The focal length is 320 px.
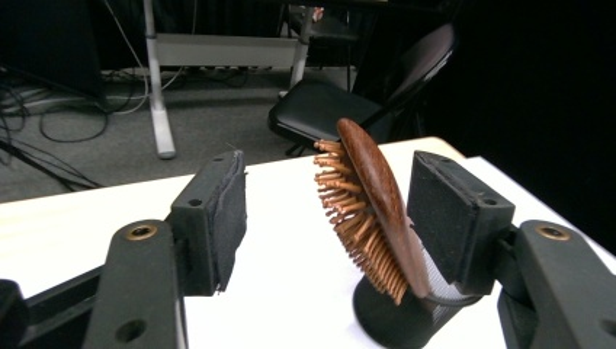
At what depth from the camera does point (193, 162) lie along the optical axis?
1.395 m

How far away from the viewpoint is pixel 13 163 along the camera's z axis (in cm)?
121.8

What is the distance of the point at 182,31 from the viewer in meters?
1.637

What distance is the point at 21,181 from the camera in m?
1.169

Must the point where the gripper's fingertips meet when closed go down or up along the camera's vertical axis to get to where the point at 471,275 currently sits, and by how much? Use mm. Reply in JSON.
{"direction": "down", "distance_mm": 24}

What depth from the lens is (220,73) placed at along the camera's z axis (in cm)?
208.3

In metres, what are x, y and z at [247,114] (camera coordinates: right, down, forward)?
(-0.337, -0.339, 1.774)

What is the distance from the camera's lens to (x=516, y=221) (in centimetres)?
47.4

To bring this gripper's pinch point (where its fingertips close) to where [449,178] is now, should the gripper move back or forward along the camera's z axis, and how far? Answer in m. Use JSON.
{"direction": "back", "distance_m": 0.022}

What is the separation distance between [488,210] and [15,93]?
6.416ft

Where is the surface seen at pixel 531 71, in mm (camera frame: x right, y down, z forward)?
(774, -356, 1084)

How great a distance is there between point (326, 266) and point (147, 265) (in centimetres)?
30.2

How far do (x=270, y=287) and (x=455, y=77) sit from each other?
1.340 meters

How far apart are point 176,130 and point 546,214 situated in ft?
4.879

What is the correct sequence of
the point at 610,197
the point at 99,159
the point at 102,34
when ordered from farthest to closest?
the point at 102,34
the point at 99,159
the point at 610,197

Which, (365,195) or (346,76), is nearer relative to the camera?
(365,195)

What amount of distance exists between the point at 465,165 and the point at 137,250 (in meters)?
0.600

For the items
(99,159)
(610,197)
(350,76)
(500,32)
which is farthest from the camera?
(350,76)

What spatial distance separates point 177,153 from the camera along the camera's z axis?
1.418 meters

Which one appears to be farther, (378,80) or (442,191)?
(378,80)

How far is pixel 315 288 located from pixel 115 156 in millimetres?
1311

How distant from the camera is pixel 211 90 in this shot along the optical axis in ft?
6.188

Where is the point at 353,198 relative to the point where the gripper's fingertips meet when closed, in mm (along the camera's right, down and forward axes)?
(13, 10, 48)

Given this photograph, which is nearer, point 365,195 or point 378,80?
point 365,195

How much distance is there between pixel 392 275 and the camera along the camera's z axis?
175mm

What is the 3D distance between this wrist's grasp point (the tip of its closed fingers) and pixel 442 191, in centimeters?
3.6

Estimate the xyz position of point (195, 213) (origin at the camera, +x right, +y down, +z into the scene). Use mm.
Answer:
(-26, 9, 74)
